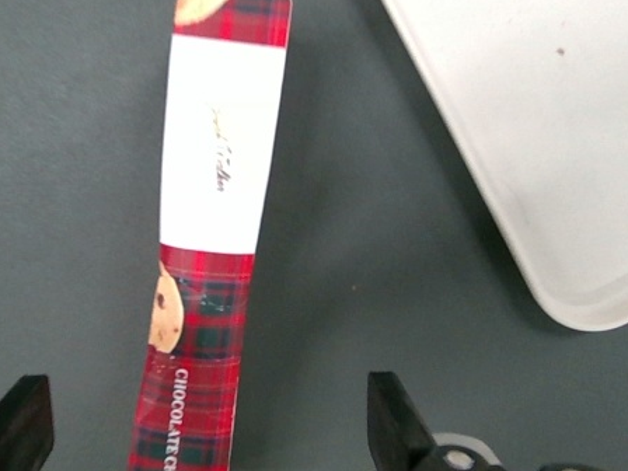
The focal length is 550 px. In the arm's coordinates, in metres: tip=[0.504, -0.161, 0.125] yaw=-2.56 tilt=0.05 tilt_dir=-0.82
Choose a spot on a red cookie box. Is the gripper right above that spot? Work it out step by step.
Red cookie box: pixel (199, 360)
Spot straight below the gripper: (211, 338)
Error right in the image ~ -0.005 m
Error up in the image ~ -0.009 m
Image right, in the arm's axes = (cos(yaw), sin(yaw)) = (cos(-2.56), sin(-2.56)) = (-0.836, -0.549)
Image up, in the arm's axes = (-sin(yaw), cos(yaw)) = (0.549, -0.836)
Move = error right * image right + error up * image up = -0.005 * (-0.836, -0.549) + (-0.009) * (0.549, -0.836) = (-0.001, 0.010) m
New position = tip + move = (0.504, -0.161) + (-0.001, 0.010) = (0.503, -0.151) m
Length of the move = sqrt((-0.001)**2 + 0.010**2) = 0.010 m
Lined up (within 0.02 m)? 0.010 < 0.02, so yes
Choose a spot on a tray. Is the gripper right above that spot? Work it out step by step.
Tray: pixel (537, 41)
Spot straight below the gripper: (211, 338)
Error right in the image ~ 0.155 m
Error up in the image ~ 0.116 m
Image right, in the arm's axes = (cos(yaw), sin(yaw)) = (cos(-2.56), sin(-2.56)) = (-0.836, -0.549)
Image up, in the arm's axes = (-sin(yaw), cos(yaw)) = (0.549, -0.836)
Move = error right * image right + error up * image up = 0.155 * (-0.836, -0.549) + 0.116 * (0.549, -0.836) = (-0.066, -0.182) m
New position = tip + move = (0.504, -0.161) + (-0.066, -0.182) = (0.438, -0.343) m
Length of the move = sqrt((-0.066)**2 + (-0.182)**2) = 0.194 m
Lined up (within 0.02 m)? 0.194 >= 0.02, so no
